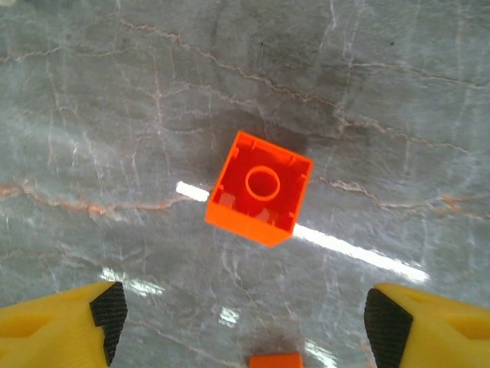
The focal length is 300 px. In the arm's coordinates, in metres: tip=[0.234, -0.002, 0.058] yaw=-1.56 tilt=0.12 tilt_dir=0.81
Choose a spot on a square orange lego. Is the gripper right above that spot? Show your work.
Square orange lego: pixel (257, 195)
Spot straight below the gripper: (251, 243)
Offset right in the picture ≈ 0.003 m
Offset up in the picture ≈ 0.021 m
Picture right, in the arm's axes = (cos(yaw), sin(yaw)) = (cos(-1.56), sin(-1.56)) = (0.011, -1.000)
Picture up, in the arm's axes = (-sin(yaw), cos(yaw)) = (1.000, 0.011)
Move = offset right * picture right + offset up * picture up = 0.003 * (0.011, -1.000) + 0.021 * (1.000, 0.011) = (0.021, -0.003) m
Target = tip + move = (0.234, -0.002) + (0.021, -0.003) = (0.255, -0.005) m
Distance to move = sqrt(0.021^2 + (-0.003)^2) = 0.021 m
Lined up (within 0.02 m)? 0.021 >= 0.02, so no
